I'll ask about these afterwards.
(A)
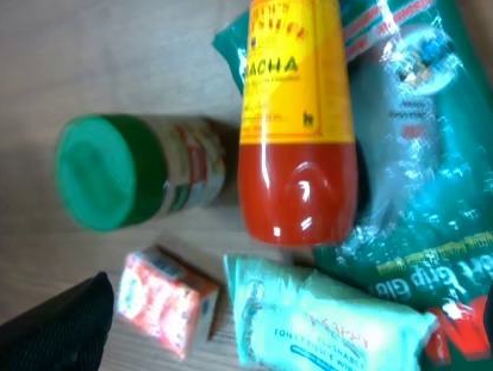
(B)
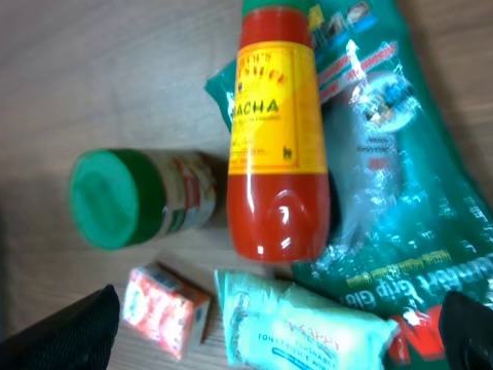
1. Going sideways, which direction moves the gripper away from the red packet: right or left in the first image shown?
right
